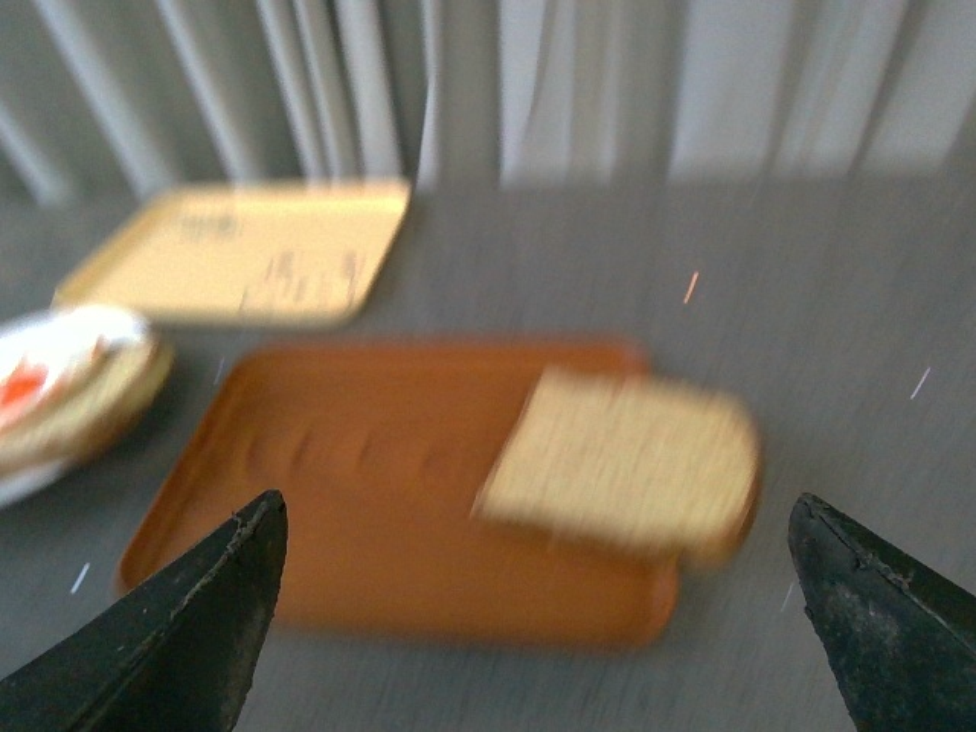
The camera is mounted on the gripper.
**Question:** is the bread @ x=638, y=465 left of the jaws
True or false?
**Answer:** false

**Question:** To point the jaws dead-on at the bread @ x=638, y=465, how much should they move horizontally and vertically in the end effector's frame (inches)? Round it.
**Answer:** 3in to the right; 5in down

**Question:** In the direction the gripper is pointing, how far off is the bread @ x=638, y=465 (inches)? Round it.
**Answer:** 7in

